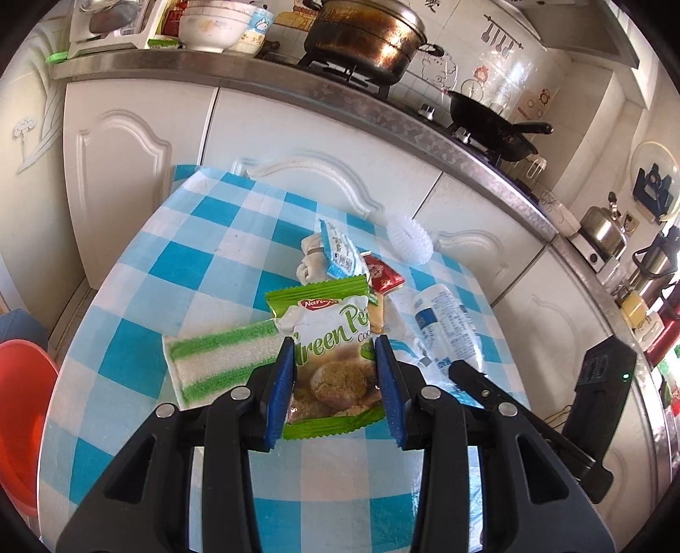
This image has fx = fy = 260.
- is the spot at pixel <117, 299> more distant from the lens than the green cookie packet @ <330, 340>
Reply YES or NO.
- YES.
- Tell me which of the spot at pixel <480, 281> and the tan packet @ <376, 317> sits nearer to the lens. Answer in a sentence.
- The tan packet @ <376, 317> is nearer the lens.
- The green-striped cloth @ <221, 362> and the red wrapper @ <383, 276>: which one is nearer to the camera? Tell me briefly.
- Looks like the green-striped cloth.
- How far does the camera sit from the blue checked table @ <179, 272>? Answer in a sentence.
- That's 22.6 cm.
